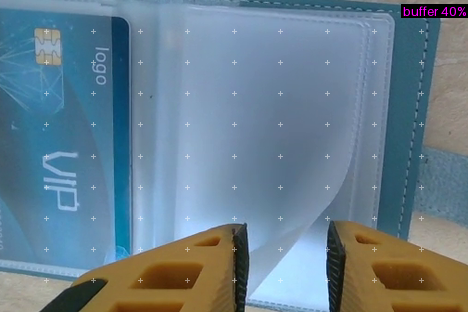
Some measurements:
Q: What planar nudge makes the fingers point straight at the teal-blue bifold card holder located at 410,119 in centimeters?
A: 3.6cm to the right and 2.0cm up to line up with the teal-blue bifold card holder located at 410,119.
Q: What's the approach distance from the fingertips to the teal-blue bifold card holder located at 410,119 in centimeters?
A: Roughly 2.8cm ahead of the tips.
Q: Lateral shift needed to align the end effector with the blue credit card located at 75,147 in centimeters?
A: Should be 6.9cm to the left.
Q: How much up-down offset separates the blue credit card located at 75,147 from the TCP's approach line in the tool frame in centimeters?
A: Nudge it 0.8cm up.
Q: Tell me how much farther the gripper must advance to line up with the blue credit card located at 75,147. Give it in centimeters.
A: 2.9cm along the approach axis.
